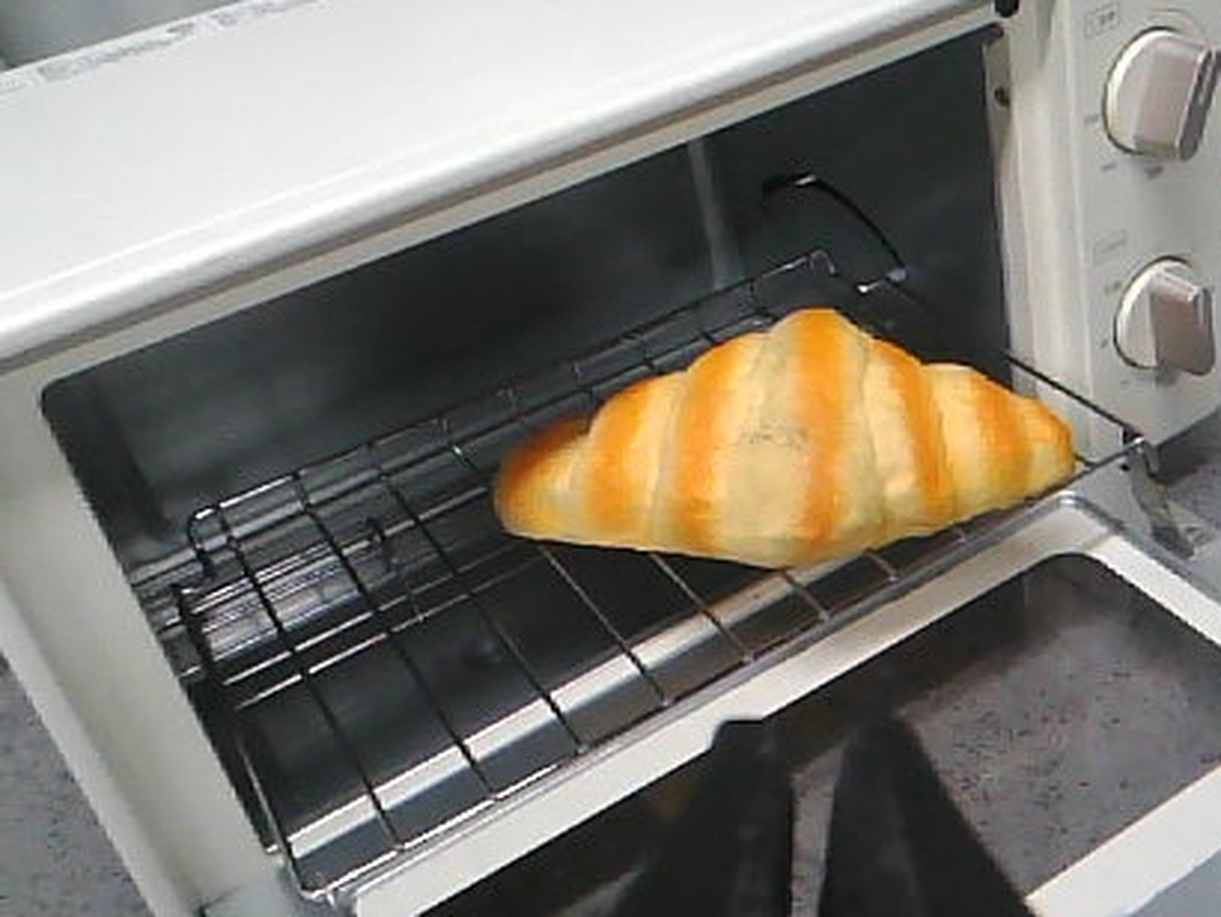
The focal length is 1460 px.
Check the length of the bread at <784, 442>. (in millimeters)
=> Somewhere around 139 mm.
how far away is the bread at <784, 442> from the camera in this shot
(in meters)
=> It's roughly 0.370 m from the lens.
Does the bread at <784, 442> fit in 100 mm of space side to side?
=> yep
